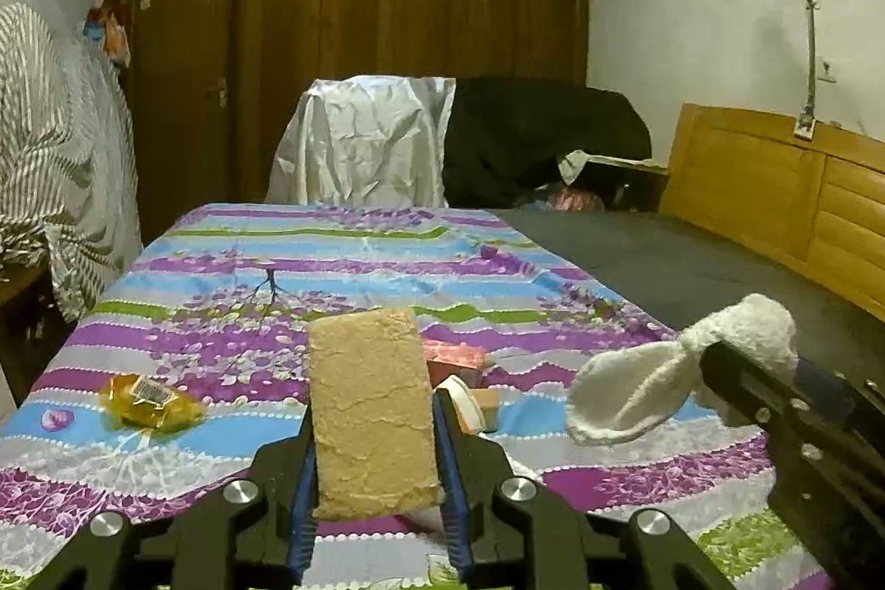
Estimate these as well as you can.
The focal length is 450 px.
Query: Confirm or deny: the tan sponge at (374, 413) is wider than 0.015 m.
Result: Yes
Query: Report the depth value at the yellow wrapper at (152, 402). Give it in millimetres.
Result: Somewhere near 376 mm.
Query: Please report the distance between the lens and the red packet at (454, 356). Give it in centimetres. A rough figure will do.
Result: Roughly 51 cm.
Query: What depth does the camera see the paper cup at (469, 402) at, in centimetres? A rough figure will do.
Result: Estimated at 36 cm.
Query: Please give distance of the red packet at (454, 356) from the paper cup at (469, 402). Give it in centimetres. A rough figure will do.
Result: About 15 cm.
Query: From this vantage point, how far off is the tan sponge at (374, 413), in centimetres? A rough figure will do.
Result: 9 cm.
